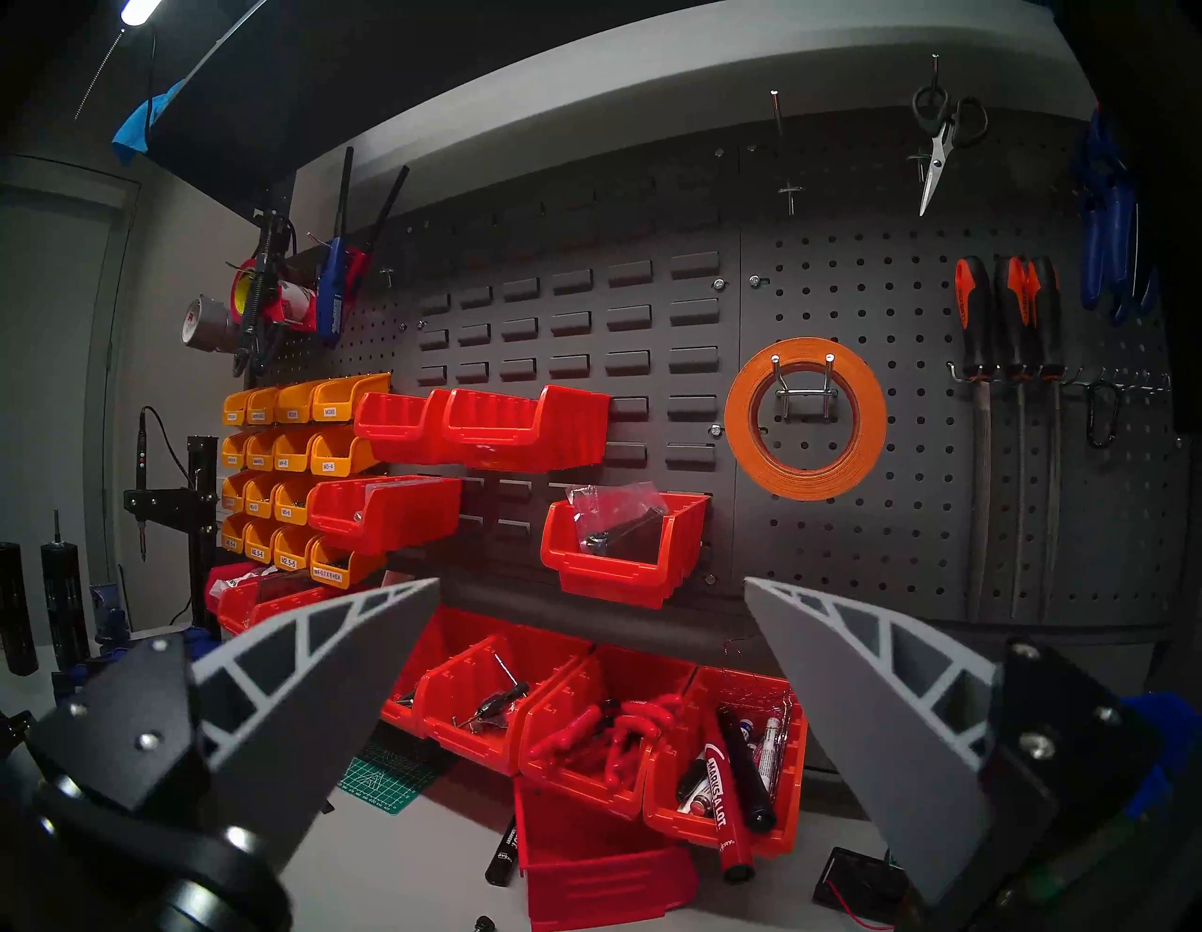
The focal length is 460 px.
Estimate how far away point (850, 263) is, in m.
0.405
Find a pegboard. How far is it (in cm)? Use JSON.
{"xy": [578, 273], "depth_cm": 52.8}
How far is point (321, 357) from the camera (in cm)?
75.0
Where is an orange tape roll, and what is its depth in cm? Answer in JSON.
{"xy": [803, 354], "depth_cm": 31.7}
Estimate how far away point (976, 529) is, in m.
0.352
